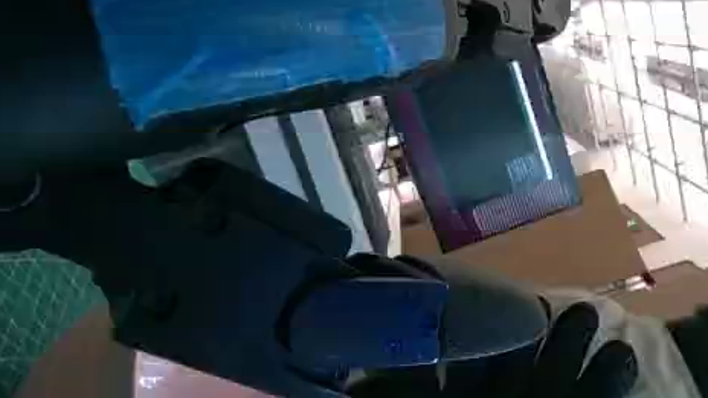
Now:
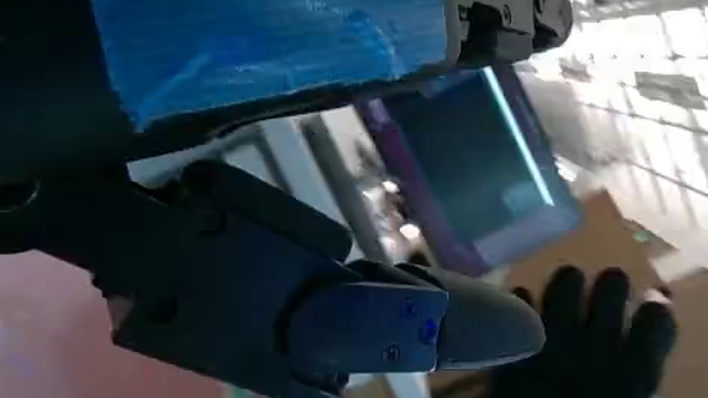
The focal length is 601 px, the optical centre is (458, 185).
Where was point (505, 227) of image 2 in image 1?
[504, 198]
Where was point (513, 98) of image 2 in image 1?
[529, 67]
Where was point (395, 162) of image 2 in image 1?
[402, 123]
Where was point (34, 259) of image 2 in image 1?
hidden
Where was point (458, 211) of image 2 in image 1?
[459, 176]
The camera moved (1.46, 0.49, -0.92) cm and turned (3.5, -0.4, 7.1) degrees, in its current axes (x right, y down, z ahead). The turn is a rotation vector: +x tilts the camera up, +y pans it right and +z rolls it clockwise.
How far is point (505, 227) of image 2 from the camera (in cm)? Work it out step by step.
Same point in image 1: (504, 198)
Lens distortion: small
With the camera's turn undone = (504, 198) rotated by (-3.5, 0.4, -7.1) degrees = (512, 229)
Disparity in x = 512 - 505 = 7 px, too small to triangulate
Depth ~ 143.0 cm
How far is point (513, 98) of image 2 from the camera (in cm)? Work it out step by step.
Same point in image 1: (529, 67)
Lens distortion: small
With the camera's turn undone = (529, 67) rotated by (-3.5, 0.4, -7.1) degrees = (520, 97)
Disparity in x = 520 - 513 = 7 px, too small to triangulate
Depth ~ 136.3 cm
